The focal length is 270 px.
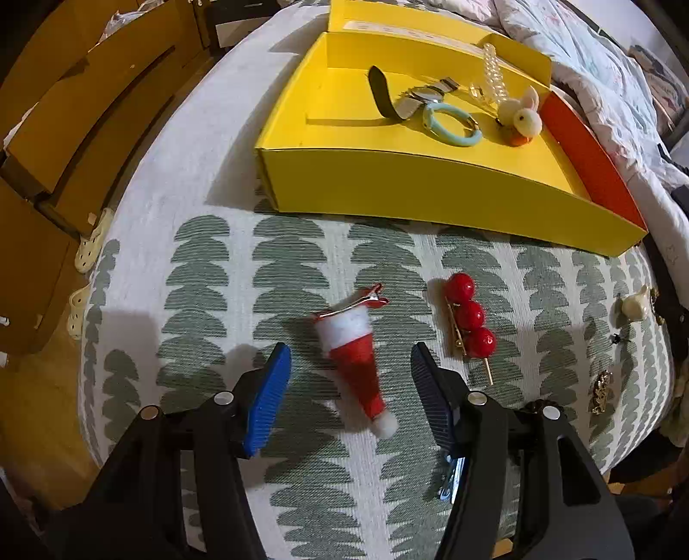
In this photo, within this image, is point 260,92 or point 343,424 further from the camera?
point 260,92

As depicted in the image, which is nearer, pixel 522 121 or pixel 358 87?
pixel 522 121

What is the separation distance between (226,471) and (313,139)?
0.220 m

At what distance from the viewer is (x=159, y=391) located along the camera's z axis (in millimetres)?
120

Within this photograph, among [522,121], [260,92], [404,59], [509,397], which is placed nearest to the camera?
[509,397]

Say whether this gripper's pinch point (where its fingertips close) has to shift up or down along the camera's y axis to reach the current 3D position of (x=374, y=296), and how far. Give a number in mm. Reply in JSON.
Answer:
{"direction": "up", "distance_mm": 26}

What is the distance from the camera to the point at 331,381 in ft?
0.458

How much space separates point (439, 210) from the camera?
15.6 centimetres

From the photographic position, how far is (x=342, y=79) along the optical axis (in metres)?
0.245

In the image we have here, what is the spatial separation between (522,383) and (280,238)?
0.193m

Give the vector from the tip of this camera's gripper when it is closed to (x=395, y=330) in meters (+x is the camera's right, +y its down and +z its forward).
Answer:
(0.030, -0.005, 0.024)

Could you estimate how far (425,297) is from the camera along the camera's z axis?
164mm

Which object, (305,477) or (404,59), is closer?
(305,477)

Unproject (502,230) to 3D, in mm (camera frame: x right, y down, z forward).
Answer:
(112, -36, 165)

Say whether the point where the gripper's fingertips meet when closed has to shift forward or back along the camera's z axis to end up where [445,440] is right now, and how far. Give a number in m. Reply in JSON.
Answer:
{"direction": "back", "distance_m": 0.061}

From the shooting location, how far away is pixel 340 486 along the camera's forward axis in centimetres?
11.4

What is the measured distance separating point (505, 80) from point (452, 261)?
0.986 feet

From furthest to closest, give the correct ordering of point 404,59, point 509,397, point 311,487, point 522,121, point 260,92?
point 404,59 > point 260,92 > point 522,121 > point 509,397 > point 311,487

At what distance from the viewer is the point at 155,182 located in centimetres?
18.7

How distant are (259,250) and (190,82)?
1438 millimetres

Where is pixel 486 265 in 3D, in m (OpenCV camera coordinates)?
(0.101, -0.011, 0.173)

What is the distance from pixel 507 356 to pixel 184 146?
0.324m

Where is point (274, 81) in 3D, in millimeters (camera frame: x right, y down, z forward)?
(-79, -221, 227)

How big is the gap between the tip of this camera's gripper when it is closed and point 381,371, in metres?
0.030

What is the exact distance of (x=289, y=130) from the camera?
15.8 centimetres

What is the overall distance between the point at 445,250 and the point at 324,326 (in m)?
0.104

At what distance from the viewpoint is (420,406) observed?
13.9cm
